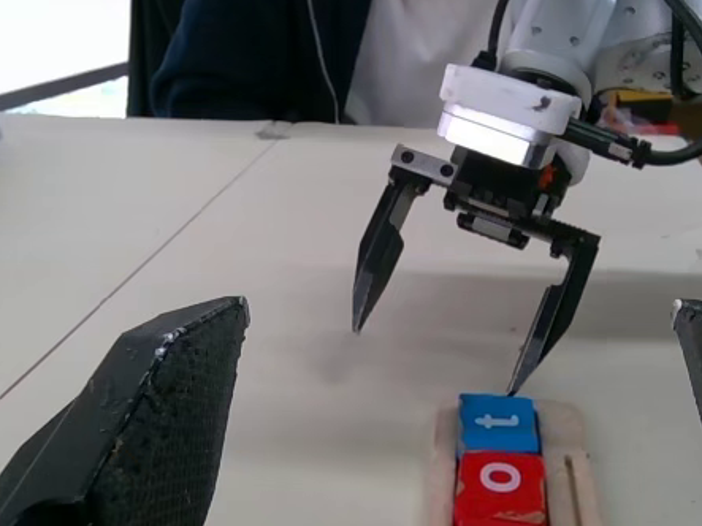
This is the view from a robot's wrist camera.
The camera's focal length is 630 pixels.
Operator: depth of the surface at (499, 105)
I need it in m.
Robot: approx. 0.227 metres
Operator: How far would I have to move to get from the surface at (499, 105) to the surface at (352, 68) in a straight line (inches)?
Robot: approx. 22.5 inches
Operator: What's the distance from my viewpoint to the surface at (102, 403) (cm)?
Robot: approx. 6.7 centimetres
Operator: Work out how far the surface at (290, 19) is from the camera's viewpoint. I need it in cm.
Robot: approx. 75.7 centimetres
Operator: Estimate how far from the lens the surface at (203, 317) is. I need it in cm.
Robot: approx. 8.5 centimetres
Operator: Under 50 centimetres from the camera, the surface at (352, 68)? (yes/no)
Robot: no
